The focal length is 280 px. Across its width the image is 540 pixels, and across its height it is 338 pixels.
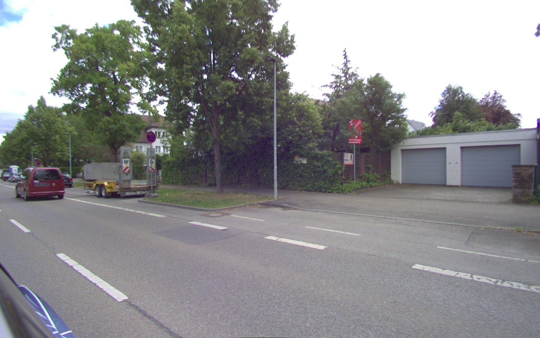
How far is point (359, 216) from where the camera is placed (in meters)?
8.68

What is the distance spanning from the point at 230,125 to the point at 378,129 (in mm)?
8400

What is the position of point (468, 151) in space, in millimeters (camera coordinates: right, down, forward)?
(10420, -819, 14461)

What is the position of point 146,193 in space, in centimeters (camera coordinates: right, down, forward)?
(-705, 143, 1652)

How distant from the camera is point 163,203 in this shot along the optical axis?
40.3 feet

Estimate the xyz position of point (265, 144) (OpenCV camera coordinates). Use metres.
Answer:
(-0.02, -1.35, 16.94)

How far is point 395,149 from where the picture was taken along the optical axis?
16.6 meters

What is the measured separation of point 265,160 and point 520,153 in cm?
1242

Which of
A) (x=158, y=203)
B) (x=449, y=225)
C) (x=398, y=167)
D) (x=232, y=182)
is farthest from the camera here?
(x=232, y=182)

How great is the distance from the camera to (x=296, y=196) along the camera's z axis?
13.2 m

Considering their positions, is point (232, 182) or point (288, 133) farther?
point (232, 182)

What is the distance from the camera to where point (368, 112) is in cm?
1670

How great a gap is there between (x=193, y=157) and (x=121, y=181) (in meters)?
5.41

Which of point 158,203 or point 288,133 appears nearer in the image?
point 158,203

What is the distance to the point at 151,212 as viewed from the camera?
34.1 ft

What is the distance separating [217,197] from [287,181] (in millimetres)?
4282

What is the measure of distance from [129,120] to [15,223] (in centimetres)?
1951

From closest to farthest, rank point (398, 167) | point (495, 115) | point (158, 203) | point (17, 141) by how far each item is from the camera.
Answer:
point (158, 203) < point (398, 167) < point (495, 115) < point (17, 141)

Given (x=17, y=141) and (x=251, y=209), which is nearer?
(x=251, y=209)

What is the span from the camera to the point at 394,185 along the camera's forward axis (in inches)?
623

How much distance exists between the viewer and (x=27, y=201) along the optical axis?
47.8 ft

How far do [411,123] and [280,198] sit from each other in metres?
9.73

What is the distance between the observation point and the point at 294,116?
573 inches
